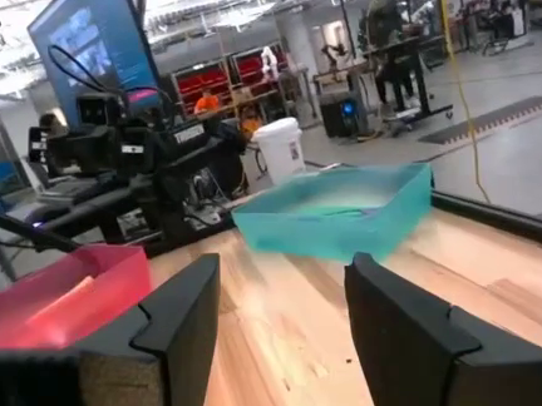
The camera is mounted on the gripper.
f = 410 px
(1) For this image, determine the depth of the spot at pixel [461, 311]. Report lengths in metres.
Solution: About 0.07m
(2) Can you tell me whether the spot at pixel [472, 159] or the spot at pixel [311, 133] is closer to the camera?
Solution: The spot at pixel [472, 159]
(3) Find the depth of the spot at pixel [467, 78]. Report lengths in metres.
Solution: About 6.04m
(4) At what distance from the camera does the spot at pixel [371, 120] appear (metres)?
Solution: About 5.41m
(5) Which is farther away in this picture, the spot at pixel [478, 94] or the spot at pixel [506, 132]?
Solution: The spot at pixel [478, 94]
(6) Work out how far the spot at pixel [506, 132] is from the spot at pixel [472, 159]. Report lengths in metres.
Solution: About 0.81m
